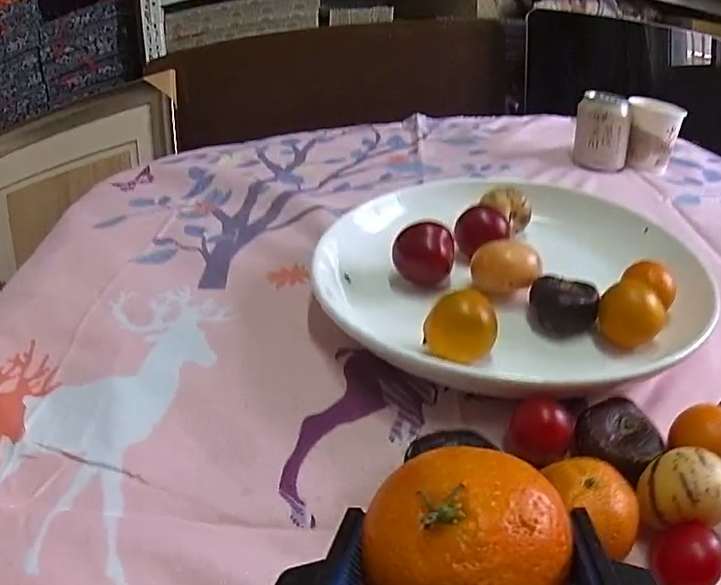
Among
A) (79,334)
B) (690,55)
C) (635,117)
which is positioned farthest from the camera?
(690,55)

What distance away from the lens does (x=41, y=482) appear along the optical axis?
0.229 m

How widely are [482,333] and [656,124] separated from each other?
17.93 inches

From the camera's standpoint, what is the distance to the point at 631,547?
6.07 inches

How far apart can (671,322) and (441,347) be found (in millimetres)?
150

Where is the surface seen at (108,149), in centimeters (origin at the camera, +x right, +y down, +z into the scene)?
(-64.3, -38.0, 119.7)

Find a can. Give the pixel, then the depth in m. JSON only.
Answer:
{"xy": [602, 131], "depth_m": 0.549}

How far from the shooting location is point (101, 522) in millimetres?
206

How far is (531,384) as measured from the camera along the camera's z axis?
0.216 m

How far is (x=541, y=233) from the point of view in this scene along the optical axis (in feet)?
1.310

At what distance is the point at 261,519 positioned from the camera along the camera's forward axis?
207mm

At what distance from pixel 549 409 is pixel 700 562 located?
3.64 inches

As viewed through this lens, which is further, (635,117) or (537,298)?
(635,117)

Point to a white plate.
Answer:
(687, 335)

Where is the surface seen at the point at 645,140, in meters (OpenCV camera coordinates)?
(0.328, -0.198, 0.550)

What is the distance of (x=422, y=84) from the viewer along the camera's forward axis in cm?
126.5

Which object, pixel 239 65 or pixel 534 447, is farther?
pixel 239 65

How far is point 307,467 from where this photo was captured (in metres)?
0.231

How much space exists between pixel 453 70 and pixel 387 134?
2.277ft

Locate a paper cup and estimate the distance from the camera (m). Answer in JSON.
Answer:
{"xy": [655, 134], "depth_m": 0.541}
